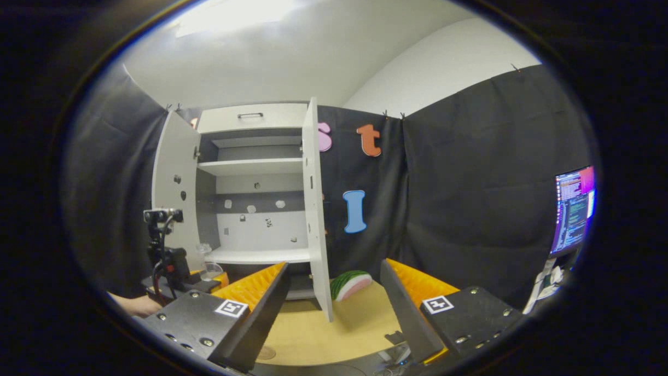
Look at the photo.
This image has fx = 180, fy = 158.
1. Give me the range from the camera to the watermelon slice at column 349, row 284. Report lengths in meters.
Estimated at 0.796 meters.
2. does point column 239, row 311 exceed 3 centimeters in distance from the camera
Yes.
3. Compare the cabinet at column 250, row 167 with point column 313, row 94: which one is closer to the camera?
Going with the cabinet at column 250, row 167.
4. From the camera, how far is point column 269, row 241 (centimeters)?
Roughly 83.7 centimeters from the viewpoint.
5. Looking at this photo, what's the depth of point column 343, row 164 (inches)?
Roughly 44.8 inches.
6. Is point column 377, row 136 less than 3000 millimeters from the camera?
Yes.
